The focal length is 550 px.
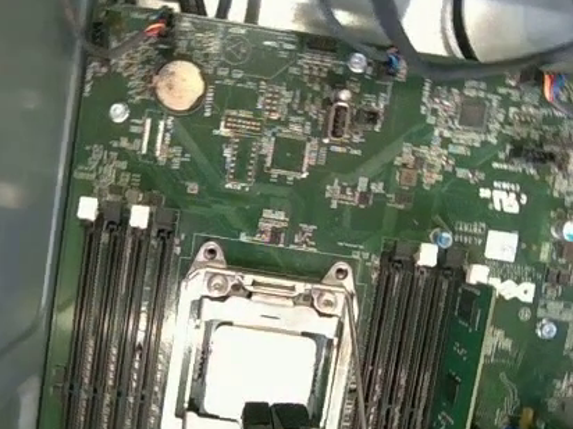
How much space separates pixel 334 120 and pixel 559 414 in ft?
0.488

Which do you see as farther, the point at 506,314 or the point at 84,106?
the point at 506,314

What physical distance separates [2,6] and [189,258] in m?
0.123

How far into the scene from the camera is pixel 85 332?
0.228 meters

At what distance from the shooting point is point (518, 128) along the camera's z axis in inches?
9.62

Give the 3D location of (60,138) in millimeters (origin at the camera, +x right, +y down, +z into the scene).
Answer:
(-91, -31, 215)

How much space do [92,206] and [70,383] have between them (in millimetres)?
81

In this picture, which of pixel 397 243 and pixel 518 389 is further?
pixel 518 389

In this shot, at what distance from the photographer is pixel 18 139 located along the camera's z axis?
0.571ft

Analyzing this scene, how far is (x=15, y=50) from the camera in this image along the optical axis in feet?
0.527

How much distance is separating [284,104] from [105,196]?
0.086 metres

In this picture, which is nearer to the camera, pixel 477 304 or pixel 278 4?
pixel 477 304

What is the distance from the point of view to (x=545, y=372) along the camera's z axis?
253 millimetres

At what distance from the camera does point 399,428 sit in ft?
0.807

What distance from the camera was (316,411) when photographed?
241mm

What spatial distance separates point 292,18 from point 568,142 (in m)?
0.131

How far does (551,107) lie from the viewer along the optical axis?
24.5cm

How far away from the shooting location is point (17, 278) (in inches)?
7.49

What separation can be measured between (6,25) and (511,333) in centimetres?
23.1

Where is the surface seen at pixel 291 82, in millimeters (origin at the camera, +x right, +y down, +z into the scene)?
(2, -56, 234)

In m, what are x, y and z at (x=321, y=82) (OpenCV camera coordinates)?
(0.015, -0.056, 0.235)
